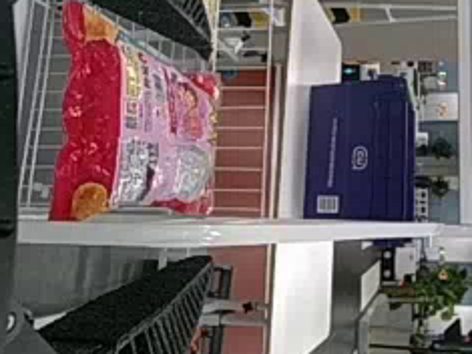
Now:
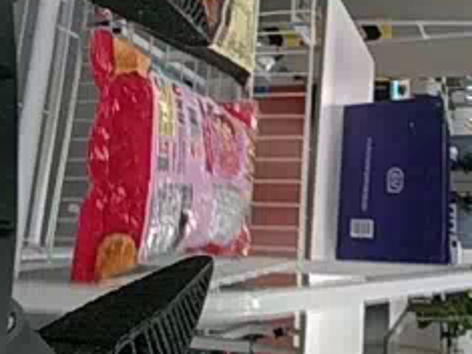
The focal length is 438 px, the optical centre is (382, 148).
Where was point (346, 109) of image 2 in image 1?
[313, 89]
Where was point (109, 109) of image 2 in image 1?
[80, 72]
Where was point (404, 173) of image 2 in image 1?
[368, 152]
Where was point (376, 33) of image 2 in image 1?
[345, 16]
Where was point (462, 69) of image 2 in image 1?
[428, 53]
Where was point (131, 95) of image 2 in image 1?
[100, 60]
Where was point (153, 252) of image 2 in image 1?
[123, 200]
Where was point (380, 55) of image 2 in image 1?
[348, 38]
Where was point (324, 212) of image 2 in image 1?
[291, 188]
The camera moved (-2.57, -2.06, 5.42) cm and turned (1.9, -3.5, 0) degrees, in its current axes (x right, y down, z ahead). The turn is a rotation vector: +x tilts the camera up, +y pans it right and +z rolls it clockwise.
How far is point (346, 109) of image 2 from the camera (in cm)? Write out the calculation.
In image 1: (313, 89)
Lens distortion: small
With the camera's turn undone = (313, 89) rotated by (-1.9, 3.5, 0) degrees = (340, 104)
Disparity in x = 340 − 346 = -6 px, too small to triangulate
Estimated depth ≈ 143.2 cm
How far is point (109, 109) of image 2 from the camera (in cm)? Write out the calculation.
In image 1: (80, 72)
Lens distortion: small
With the camera's turn undone = (80, 72) rotated by (-1.9, 3.5, 0) degrees = (119, 90)
Disparity in y = 90 − 109 = -19 px
Pixels from centre = 90 − 148 = -58 px
Depth = (focal length × move down − pixels from centre × move ahead) ÷ disparity = (438 × (-2.06) − (-58) × 5.42) ÷ (-19) = (-902.28 − (-314.36)) ÷ (-19) = -587.92 ÷ (-19) = 30.9 cm
